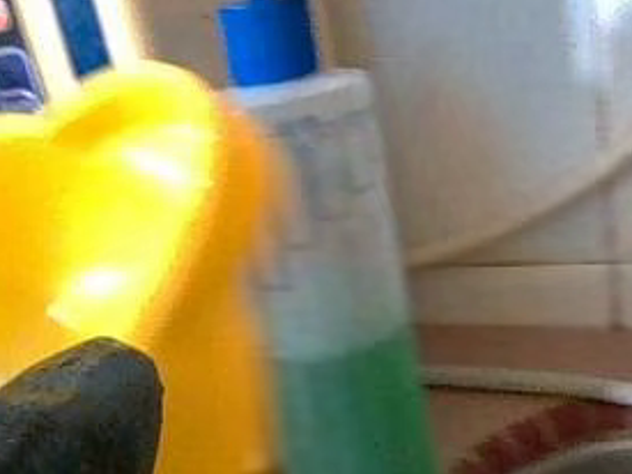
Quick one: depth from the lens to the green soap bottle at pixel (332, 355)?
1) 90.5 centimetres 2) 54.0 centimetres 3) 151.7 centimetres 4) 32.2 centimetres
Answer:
4
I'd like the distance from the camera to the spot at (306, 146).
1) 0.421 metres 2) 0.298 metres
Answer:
2
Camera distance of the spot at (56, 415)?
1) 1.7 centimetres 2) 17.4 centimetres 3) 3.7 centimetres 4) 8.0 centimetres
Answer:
4
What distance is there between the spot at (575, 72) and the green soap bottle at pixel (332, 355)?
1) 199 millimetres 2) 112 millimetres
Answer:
1
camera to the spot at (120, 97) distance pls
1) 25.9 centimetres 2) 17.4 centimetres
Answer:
2
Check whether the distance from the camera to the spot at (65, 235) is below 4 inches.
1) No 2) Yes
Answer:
1
